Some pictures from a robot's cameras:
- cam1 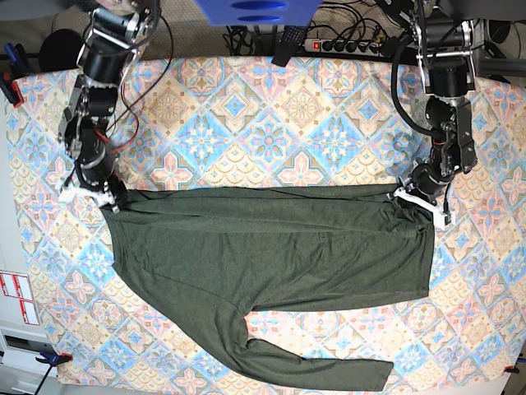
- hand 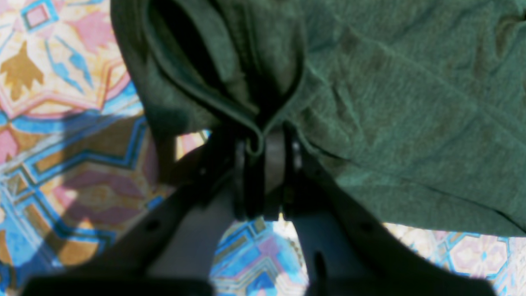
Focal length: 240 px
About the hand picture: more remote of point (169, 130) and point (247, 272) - point (247, 272)
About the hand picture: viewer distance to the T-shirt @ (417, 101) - 13.3 cm
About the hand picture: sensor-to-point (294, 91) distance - 11.3 cm
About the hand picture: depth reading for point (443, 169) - 14.2 cm
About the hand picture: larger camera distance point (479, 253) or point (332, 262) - point (479, 253)
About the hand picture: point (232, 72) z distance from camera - 10.6 cm
